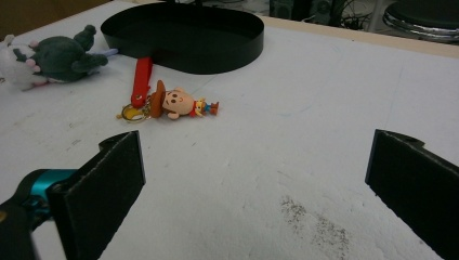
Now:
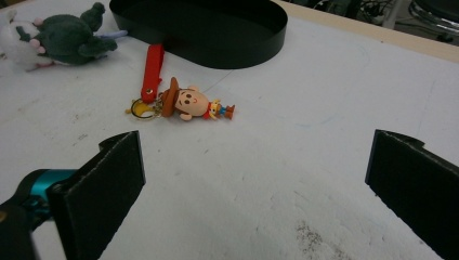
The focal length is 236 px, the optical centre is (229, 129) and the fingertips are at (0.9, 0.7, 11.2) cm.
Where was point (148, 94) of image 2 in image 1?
[138, 100]
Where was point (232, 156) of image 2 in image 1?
[218, 146]
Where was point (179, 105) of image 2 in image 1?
[166, 105]
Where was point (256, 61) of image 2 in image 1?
[237, 64]
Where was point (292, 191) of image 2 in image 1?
[276, 171]
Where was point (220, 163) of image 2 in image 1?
[207, 153]
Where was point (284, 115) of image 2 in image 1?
[265, 107]
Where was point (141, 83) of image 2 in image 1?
[131, 91]
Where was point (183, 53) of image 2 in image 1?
[170, 64]
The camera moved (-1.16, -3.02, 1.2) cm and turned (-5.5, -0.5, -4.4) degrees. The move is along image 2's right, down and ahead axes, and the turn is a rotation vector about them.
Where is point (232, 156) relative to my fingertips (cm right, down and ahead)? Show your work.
Match in image 1: (218, 146)
Lens distortion: small
With the camera's turn undone = (218, 146) rotated by (5.5, 0.5, 4.4) degrees = (220, 123)
Disparity in y = 123 - 156 = -33 px
Pixels from centre = 123 - 129 = -6 px
Depth = (focal length * move down - pixels from centre * move ahead) / disparity = (236 * (-3.02) - (-6) * 1.2) / (-33) = (-712.72 - (-7.2)) / (-33) = -705.52 / (-33) = 21.4 cm
Right of the camera = (x - centre x) * depth / focal length = (232 - 229) * 21.4 / 236 = 0.3 cm
Down from the camera = (y - centre y) * depth / focal length = (156 - 129) * 21.4 / 236 = 2.4 cm
From the fingertips = (right, down, depth) - fingertips = (0.3, 2.4, 21.4) - (0.9, 0.7, 11.2) = (-0.6, 1.7, 10.2) cm
Between the fingers? no
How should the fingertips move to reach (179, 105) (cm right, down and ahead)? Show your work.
Match in image 1: (166, 105)
Lens distortion: small
With the camera's turn undone = (166, 105) rotated by (5.5, 0.5, 4.4) degrees = (170, 77)
Disparity in y = 77 - 105 = -28 px
Pixels from centre = 77 - 129 = -52 px
Depth = (focal length * move down - pixels from centre * move ahead) / disparity = (236 * (-3.02) - (-52) * 1.2) / (-28) = (-712.72 - (-62.4)) / (-28) = -650.32 / (-28) = 23.2 cm
Right of the camera = (x - centre x) * depth / focal length = (179 - 229) * 23.2 / 236 = -4.9 cm
Down from the camera = (y - centre y) * depth / focal length = (105 - 129) * 23.2 / 236 = -2.4 cm
From the fingertips = (right, down, depth) - fingertips = (-4.9, -2.4, 23.2) - (0.9, 0.7, 11.2) = (-5.8, -3.1, 12.0) cm
Between the fingers? no
